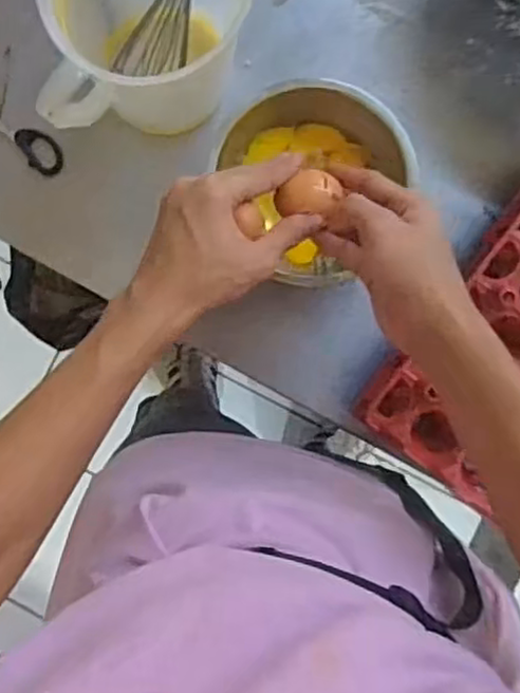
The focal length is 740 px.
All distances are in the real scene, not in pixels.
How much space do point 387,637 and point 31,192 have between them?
494mm

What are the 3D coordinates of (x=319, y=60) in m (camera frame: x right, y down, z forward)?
(0.056, -0.280, 0.694)

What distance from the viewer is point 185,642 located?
34.1 centimetres

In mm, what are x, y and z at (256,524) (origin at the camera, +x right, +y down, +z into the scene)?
(-6, 108, 487)

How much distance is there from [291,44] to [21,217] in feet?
1.017

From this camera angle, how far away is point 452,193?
2.302 feet

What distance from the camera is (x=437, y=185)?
69.7 cm

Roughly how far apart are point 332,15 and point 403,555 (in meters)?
0.489

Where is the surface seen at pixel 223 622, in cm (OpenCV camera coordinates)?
(-2.0, 12.3, 35.8)

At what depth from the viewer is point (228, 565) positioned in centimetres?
40.2

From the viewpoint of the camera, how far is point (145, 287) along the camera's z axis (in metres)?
0.485

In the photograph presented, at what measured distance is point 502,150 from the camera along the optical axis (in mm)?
712

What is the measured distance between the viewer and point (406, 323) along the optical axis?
490 mm

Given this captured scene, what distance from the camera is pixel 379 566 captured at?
1.594 ft

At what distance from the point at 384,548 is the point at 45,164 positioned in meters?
0.448

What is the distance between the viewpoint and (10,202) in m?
0.674
